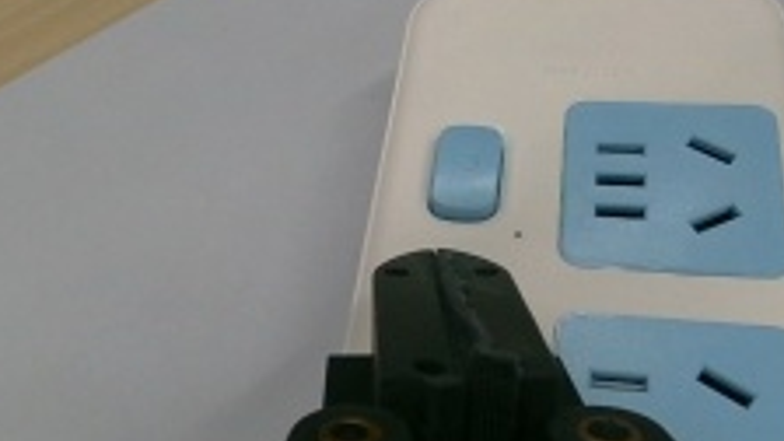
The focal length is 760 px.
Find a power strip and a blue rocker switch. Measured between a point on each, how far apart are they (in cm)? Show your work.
Power strip: pixel (593, 50), depth: about 14.0 cm
Blue rocker switch: pixel (467, 169), depth: about 12.8 cm
Offset across the image: about 3.5 cm
Depth offset = 14.0 - 12.8 = 1.2 cm
Total distance = sqrt(offset across the image^2 + depth offset^2) = sqrt(3.5^2 + 1.2^2) = 3.7 cm
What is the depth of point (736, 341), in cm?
10.9
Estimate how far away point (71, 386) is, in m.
0.153
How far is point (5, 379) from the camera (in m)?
0.156
